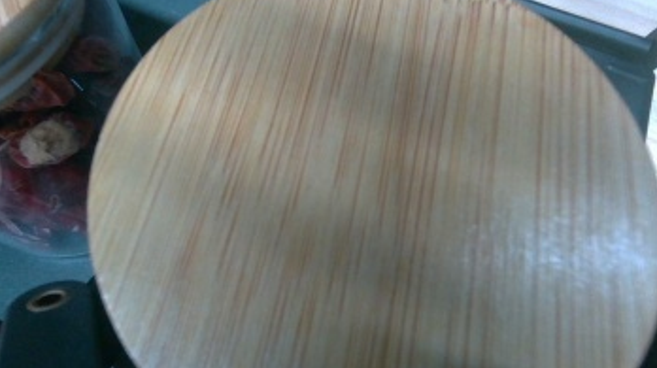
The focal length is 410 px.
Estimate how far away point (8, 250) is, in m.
0.128
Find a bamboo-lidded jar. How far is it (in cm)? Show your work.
Position in the image: (376, 184)
Opposite edges: (91, 181), (656, 181)
Apparent size = 656 - 91 = 565 px
Real size: about 6.2 cm
Distance = focal length * real size / apparent size = 410 * 6.2 / 565 = 4.5 cm
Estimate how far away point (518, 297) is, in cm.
4.1
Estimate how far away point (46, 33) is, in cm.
6.4
